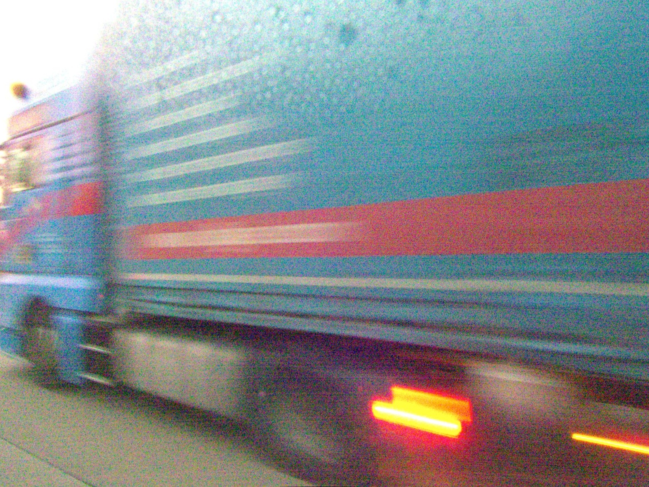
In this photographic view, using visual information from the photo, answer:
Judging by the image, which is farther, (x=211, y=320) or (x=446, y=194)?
(x=211, y=320)

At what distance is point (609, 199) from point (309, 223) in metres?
1.54

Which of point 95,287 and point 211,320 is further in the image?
point 95,287

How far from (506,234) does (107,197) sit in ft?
11.5

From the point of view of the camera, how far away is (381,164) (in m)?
2.28

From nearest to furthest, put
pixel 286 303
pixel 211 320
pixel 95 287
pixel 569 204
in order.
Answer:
pixel 569 204 → pixel 286 303 → pixel 211 320 → pixel 95 287

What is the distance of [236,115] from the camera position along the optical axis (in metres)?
2.89

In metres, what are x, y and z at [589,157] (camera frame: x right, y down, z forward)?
(1.17, -0.36, 1.77)

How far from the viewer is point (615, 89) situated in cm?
171

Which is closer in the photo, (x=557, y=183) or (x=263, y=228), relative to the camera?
(x=557, y=183)

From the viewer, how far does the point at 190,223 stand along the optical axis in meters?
3.08

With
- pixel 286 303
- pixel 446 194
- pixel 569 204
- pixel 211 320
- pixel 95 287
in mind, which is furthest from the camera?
pixel 95 287

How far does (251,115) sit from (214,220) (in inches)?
30.5

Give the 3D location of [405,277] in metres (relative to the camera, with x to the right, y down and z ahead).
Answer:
(0.42, 0.17, 2.08)

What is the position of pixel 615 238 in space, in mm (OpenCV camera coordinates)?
(1228, -19, 1693)

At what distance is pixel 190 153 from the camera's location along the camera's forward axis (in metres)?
3.10

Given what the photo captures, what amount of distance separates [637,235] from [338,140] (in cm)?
153

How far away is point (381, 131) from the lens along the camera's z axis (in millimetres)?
2270

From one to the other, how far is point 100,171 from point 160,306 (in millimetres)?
1384

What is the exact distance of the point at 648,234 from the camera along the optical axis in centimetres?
165

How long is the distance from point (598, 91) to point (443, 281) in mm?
1034

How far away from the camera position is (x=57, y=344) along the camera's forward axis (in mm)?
4225

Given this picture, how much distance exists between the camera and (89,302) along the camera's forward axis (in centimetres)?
449
